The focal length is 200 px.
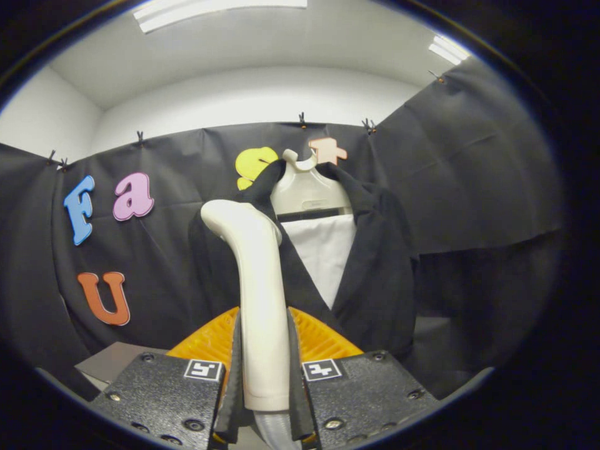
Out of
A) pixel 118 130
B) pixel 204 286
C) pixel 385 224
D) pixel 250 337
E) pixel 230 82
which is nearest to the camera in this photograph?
pixel 250 337

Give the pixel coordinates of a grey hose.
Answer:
(270, 430)

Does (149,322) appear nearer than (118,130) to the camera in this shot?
Yes

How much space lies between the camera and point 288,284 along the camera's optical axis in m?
0.245

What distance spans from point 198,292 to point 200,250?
70 millimetres

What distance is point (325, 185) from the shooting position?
33.9cm

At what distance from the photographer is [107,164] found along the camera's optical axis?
54.4 centimetres

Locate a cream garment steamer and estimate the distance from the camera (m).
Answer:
(254,275), 0.127 m

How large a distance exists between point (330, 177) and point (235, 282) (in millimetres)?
259

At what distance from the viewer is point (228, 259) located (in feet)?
0.832

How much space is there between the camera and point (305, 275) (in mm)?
261

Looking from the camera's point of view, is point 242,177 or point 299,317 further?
point 242,177

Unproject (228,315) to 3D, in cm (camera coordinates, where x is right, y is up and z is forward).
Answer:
(-4.6, -7.2, 11.8)

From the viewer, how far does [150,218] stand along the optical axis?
1.943 feet

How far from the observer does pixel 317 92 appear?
0.958 meters

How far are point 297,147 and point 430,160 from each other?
1.974ft

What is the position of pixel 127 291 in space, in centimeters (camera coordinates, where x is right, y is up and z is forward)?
(-64.7, -29.9, 51.3)

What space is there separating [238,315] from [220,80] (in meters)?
1.357

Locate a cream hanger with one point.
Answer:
(307, 187)

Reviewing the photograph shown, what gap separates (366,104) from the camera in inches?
40.28

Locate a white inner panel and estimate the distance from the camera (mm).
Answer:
[327,257], 294 mm

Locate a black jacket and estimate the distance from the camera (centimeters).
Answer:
[375,262], 29.0 centimeters
